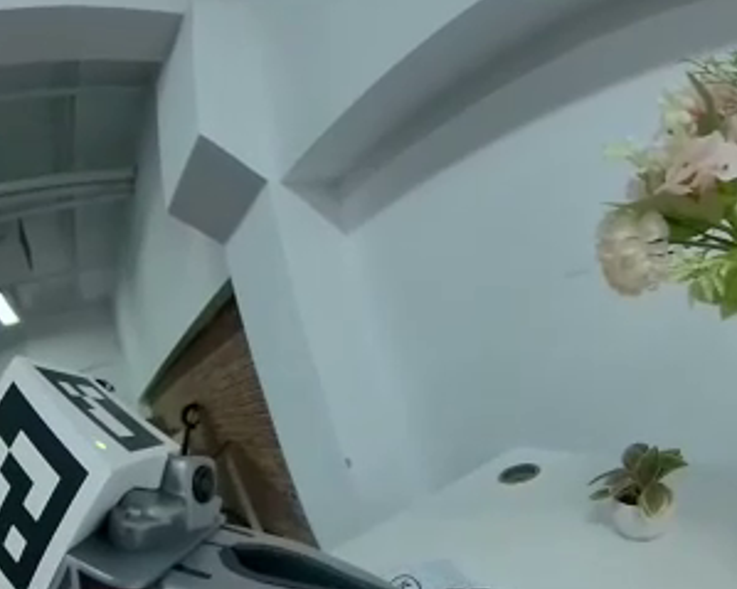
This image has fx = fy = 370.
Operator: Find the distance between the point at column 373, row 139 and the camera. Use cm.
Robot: 87.9 cm
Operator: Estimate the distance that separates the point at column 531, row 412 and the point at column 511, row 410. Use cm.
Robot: 4.6 cm
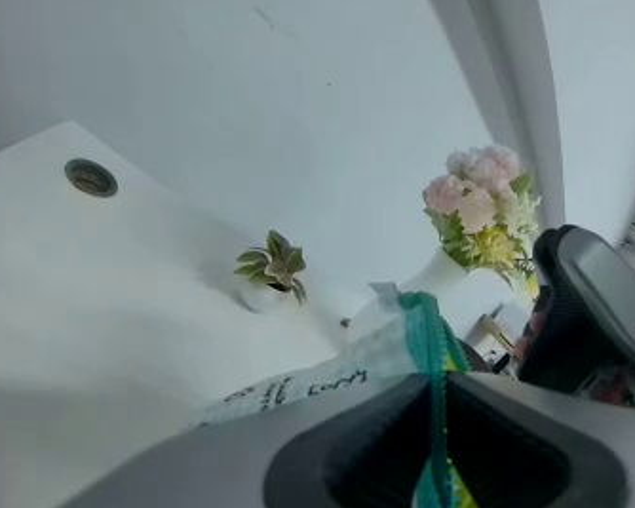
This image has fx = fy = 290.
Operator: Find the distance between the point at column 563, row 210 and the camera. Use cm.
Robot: 97.2 cm
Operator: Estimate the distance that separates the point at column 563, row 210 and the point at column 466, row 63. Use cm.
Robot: 92.7 cm
